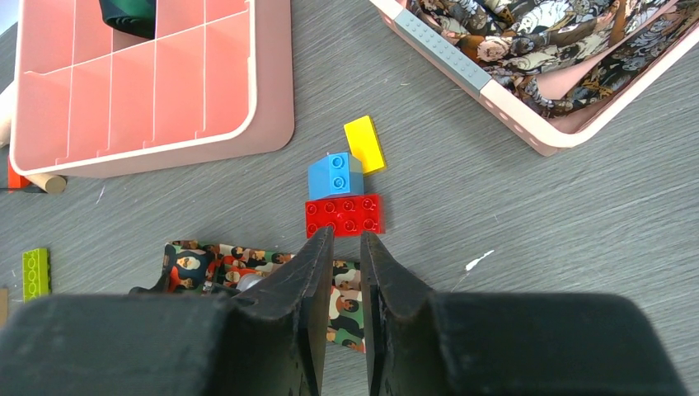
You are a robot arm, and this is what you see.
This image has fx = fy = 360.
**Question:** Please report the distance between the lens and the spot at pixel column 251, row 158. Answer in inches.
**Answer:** 14.6 in

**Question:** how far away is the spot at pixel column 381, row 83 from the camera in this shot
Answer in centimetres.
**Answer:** 33.2 cm

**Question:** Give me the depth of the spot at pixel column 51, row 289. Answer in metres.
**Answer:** 0.454 m

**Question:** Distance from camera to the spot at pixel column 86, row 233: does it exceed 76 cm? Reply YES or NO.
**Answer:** NO

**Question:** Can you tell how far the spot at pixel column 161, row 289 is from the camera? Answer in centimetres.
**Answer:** 29.8 cm

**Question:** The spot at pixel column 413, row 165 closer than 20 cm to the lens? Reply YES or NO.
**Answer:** NO

